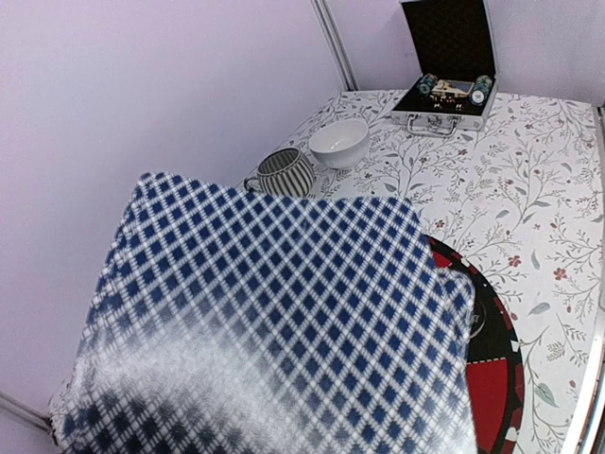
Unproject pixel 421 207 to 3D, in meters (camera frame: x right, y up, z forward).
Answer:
(0.184, 0.023, 0.465)

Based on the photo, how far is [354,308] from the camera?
0.179ft

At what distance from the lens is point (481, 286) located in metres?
0.335

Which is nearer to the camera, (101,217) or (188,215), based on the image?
(188,215)

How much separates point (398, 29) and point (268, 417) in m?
0.897

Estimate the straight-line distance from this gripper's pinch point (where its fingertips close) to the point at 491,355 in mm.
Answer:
282

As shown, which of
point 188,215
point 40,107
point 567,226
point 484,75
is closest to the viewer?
point 188,215

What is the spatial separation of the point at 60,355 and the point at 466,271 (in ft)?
2.340

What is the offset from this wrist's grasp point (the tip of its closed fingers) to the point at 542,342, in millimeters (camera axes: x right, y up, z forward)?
(255, -75, 164)

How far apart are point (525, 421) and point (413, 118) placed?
0.576 meters

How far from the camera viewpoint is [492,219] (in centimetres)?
39.5

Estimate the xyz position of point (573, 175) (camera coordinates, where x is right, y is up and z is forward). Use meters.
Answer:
(0.431, 0.075, 0.378)

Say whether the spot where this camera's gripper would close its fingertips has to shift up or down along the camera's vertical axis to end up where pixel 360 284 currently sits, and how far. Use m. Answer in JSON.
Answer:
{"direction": "up", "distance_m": 0.040}

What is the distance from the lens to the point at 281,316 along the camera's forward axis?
0.053 meters

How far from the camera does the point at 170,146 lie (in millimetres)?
593

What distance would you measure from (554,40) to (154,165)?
895 mm

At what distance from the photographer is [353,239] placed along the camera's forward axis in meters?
0.065

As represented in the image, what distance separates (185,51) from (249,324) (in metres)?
0.668

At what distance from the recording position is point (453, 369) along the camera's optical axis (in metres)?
0.047

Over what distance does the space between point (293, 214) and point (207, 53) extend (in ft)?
2.194

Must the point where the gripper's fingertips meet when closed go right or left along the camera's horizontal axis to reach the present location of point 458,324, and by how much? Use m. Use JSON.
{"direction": "right", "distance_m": 0.029}

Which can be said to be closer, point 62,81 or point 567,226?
point 567,226

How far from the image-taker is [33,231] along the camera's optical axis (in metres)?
0.423

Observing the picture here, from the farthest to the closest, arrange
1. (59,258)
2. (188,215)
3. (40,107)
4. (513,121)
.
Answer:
(513,121) → (59,258) → (40,107) → (188,215)

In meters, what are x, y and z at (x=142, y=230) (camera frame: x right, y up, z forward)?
(-0.030, -0.001, 0.057)

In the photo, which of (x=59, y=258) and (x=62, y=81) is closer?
(x=62, y=81)

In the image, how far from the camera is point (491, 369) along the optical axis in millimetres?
265
